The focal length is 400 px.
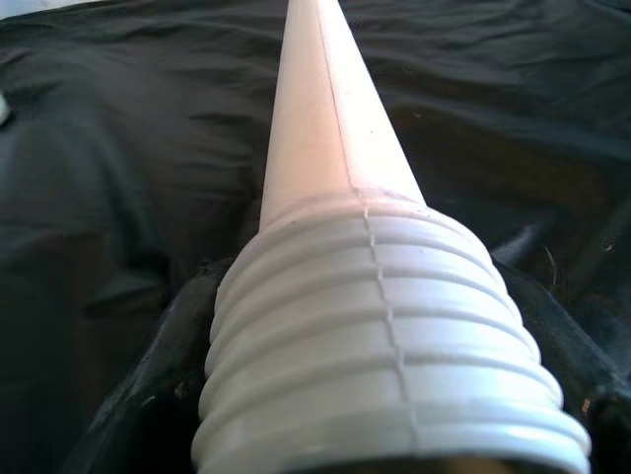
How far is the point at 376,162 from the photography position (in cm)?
7.5

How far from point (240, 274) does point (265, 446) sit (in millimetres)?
25

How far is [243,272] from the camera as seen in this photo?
6.2 centimetres

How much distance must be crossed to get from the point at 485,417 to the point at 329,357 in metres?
0.021

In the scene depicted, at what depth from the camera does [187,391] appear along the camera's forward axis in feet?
0.198

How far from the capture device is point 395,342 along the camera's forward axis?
0.053 m

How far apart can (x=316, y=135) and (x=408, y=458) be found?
0.193ft

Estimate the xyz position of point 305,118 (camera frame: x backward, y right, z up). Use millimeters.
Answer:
(-88, -3, 25)

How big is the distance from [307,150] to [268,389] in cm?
4.5

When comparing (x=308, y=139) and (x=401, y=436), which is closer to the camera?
(x=401, y=436)

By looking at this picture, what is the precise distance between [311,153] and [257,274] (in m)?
0.029

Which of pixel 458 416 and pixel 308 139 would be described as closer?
pixel 458 416

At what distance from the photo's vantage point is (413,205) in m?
0.064

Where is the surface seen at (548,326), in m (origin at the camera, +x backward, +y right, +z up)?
(-0.064, 0.038, -0.016)

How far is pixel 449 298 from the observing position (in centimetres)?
5.7

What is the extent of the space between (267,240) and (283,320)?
0.013 m

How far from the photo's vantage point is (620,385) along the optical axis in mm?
58

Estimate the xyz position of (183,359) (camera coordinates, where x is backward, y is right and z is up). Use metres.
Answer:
(-0.061, -0.021, -0.020)

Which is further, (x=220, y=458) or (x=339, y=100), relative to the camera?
(x=339, y=100)

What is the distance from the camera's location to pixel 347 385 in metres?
0.051

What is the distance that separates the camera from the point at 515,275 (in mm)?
74
